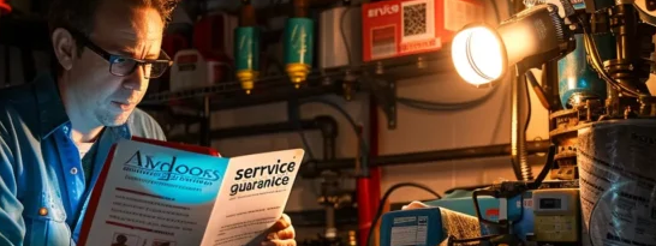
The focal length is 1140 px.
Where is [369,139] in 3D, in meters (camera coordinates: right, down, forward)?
(0.12, 0.05, 3.20)

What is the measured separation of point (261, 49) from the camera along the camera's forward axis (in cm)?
342

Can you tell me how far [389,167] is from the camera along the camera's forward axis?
317 cm

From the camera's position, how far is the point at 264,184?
1819 mm

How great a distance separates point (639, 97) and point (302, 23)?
1162mm

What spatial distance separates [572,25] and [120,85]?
914 mm

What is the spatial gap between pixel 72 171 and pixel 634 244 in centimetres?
104

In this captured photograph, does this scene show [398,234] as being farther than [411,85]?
No

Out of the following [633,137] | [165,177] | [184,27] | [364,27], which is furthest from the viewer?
[184,27]

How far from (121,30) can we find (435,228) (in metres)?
0.74

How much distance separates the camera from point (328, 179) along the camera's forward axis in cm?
317

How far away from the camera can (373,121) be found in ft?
10.5

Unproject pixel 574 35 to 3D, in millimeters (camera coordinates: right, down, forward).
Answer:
(517, -183, 2415)

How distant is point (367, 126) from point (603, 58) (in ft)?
2.96

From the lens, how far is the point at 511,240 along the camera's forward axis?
211cm

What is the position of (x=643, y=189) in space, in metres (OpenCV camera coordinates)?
(0.57, 0.12, 2.08)

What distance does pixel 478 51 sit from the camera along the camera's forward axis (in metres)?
2.50

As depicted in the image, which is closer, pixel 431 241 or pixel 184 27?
pixel 431 241

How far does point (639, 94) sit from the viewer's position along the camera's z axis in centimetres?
225

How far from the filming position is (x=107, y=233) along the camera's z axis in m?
1.67

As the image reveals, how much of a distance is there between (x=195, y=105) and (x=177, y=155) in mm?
1851

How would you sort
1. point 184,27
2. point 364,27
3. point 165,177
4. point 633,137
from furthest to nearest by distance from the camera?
point 184,27 → point 364,27 → point 633,137 → point 165,177

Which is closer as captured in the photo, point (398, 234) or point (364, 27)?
point (398, 234)
